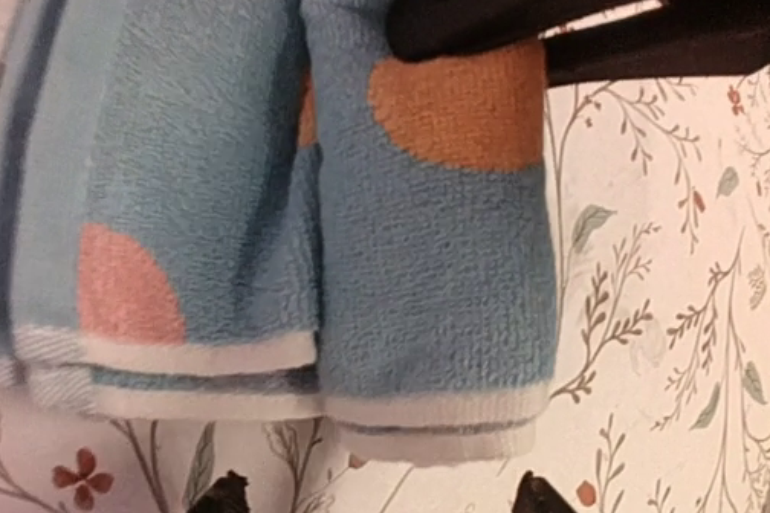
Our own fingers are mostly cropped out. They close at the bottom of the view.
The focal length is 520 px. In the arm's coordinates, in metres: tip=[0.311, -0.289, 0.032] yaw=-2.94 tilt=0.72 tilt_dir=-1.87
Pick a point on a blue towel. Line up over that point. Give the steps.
Blue towel: at (437, 330)
Where the gripper would land: (335, 466)
Offset right in the image ≈ 0.005 m
Offset up in the image ≈ 0.035 m
Image right, in the arm's axes = (cos(yaw), sin(yaw)) = (cos(-2.94), sin(-2.94)) = (-0.980, -0.200)
Image up, in the arm's axes = (-sin(yaw), cos(yaw)) = (0.200, -0.980)
Move = offset right × image right + offset up × image up = 0.005 × (-0.980, -0.200) + 0.035 × (0.200, -0.980) = (0.002, -0.035) m
Target = tip + move = (0.311, -0.289) + (0.002, -0.035) = (0.313, -0.324) m
Distance to move = √(0.002² + (-0.035)²) = 0.035 m
Lined up to begin with (within 0.02 m)? 0.035 ≥ 0.02, so no
